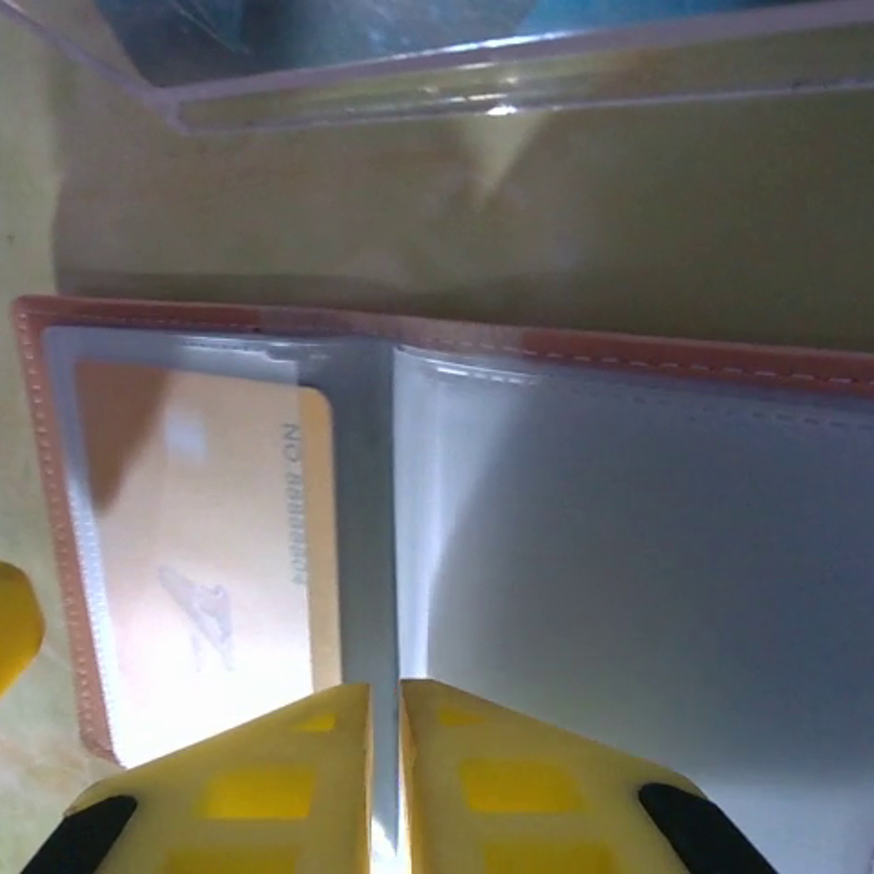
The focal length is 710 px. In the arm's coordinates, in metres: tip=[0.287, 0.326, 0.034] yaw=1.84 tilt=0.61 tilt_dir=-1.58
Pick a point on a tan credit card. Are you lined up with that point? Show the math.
Tan credit card: at (212, 468)
Where the gripper would land, going straight down: (444, 658)
Offset right in the picture ≈ -0.034 m
Offset up in the picture ≈ 0.027 m
Picture right, in the arm's axes = (cos(yaw), sin(yaw)) = (cos(1.84), sin(1.84)) = (-0.266, 0.964)
Picture up, in the arm's axes = (-sin(yaw), cos(yaw)) = (-0.964, -0.266)
Move = offset right · picture right + offset up · picture up = -0.034 · (-0.266, 0.964) + 0.027 · (-0.964, -0.266) = (-0.017, -0.040) m
Goal = tip + move = (0.287, 0.326) + (-0.017, -0.040) = (0.270, 0.286) m
Distance to move = √((-0.017)² + (-0.040)²) = 0.043 m
Lined up (within 0.02 m)? 0.043 ≥ 0.02, so no
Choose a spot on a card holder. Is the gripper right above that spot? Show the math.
Card holder: at (669, 547)
Where the gripper would land, going straight down: (444, 658)
Offset right in the picture ≈ 0.029 m
Offset up in the picture ≈ 0.024 m
Picture right, in the arm's axes = (cos(yaw), sin(yaw)) = (cos(1.84), sin(1.84)) = (-0.266, 0.964)
Picture up, in the arm's axes = (-sin(yaw), cos(yaw)) = (-0.964, -0.266)
Move = offset right · picture right + offset up · picture up = 0.029 · (-0.266, 0.964) + 0.024 · (-0.964, -0.266) = (-0.031, 0.022) m
Goal = tip + move = (0.287, 0.326) + (-0.031, 0.022) = (0.256, 0.348) m
Distance to move = √((-0.031)² + 0.022²) = 0.038 m
Lined up (within 0.02 m)? 0.038 ≥ 0.02, so no
